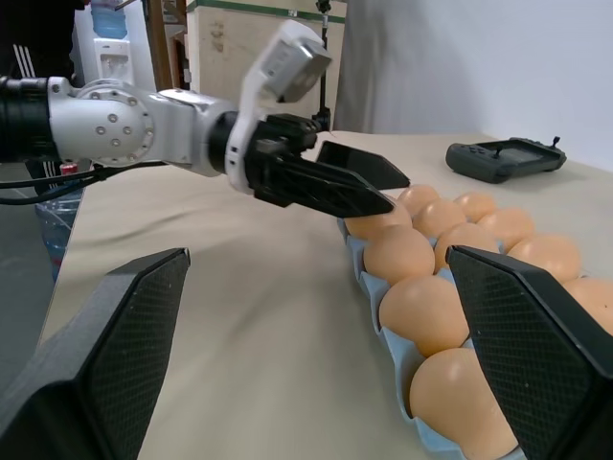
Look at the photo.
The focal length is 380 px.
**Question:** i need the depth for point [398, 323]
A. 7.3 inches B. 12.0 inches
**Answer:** A

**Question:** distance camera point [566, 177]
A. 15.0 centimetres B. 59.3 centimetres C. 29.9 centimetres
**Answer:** B

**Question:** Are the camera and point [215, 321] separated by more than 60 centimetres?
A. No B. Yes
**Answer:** A

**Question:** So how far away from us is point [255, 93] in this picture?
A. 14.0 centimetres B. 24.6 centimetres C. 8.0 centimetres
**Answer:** B

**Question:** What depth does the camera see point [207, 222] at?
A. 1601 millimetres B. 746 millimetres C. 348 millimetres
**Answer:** C

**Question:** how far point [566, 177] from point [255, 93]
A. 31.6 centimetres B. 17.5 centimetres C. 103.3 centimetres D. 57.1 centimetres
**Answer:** D

